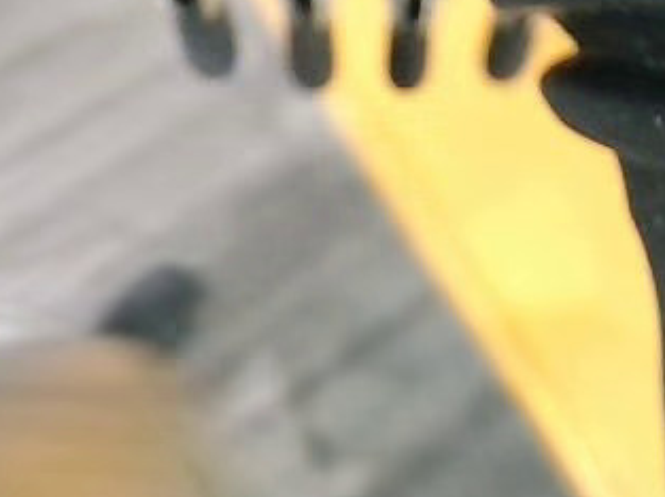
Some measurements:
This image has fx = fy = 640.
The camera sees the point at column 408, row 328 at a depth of sixty-one centimetres.
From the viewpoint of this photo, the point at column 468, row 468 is sixty-one centimetres away.
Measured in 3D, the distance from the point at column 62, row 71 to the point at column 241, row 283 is twenty-five centimetres.
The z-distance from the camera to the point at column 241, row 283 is fifty-eight centimetres.
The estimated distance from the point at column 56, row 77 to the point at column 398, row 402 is forty-three centimetres.
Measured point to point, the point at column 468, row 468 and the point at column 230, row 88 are forty-two centimetres apart.
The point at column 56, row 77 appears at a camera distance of fifty-six centimetres.
